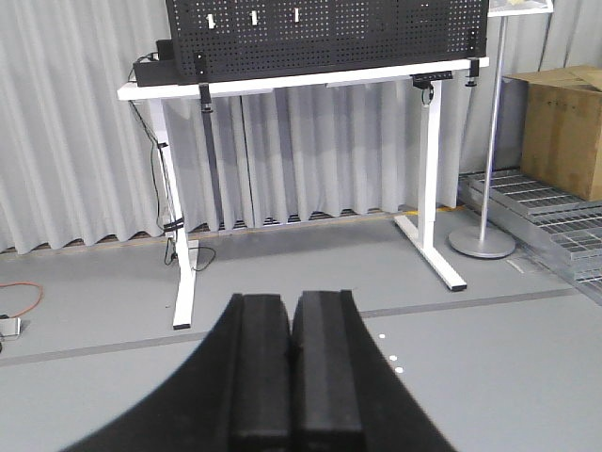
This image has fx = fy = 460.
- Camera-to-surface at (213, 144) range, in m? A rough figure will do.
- Roughly 2.2 meters.
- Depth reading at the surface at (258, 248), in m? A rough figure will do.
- Close to 2.2 meters.
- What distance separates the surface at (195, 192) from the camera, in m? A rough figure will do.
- 2.3 meters from the camera.
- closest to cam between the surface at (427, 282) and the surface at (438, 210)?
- The surface at (427, 282), it seems.
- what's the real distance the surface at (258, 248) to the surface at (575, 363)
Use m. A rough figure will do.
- I get 1.3 meters.
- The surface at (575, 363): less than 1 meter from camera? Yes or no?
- no
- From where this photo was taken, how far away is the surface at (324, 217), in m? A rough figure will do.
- Estimated at 2.4 meters.
